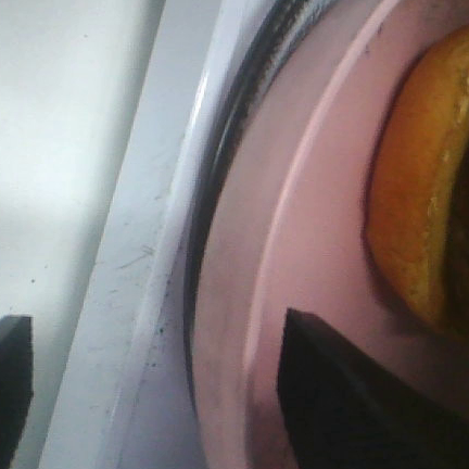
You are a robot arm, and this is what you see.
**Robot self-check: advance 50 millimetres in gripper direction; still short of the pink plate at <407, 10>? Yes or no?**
Yes.

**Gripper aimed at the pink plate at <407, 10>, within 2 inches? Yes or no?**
No.

